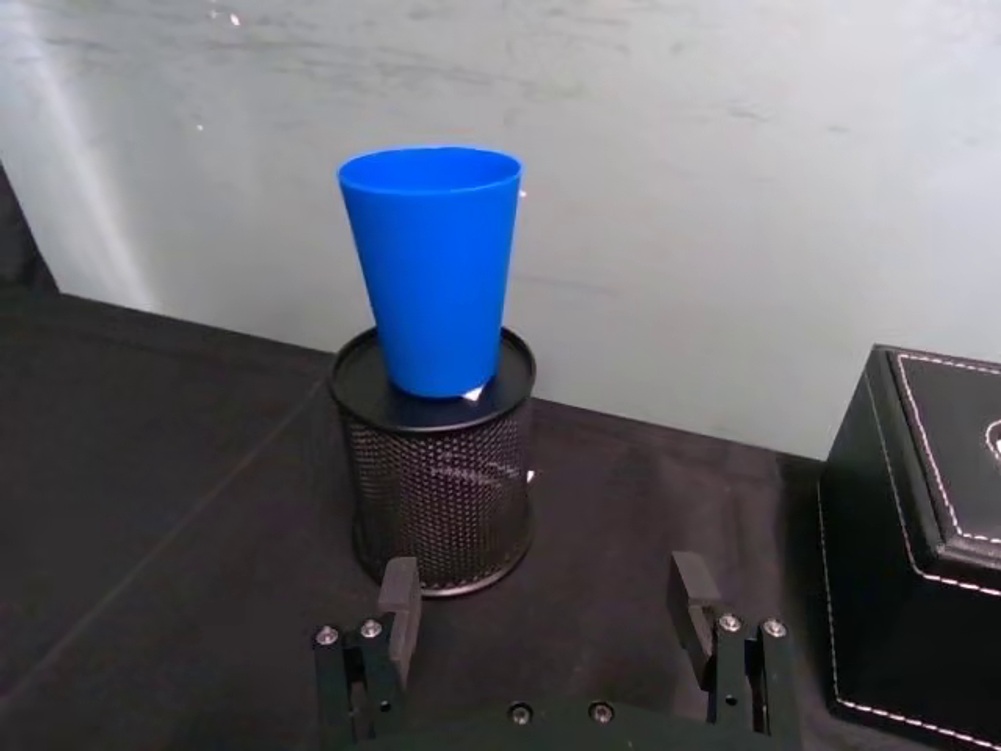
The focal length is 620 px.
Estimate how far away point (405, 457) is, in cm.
22.6
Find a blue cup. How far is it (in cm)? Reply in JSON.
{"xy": [432, 210], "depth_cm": 18.7}
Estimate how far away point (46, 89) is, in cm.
79.2
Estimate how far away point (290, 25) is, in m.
0.61
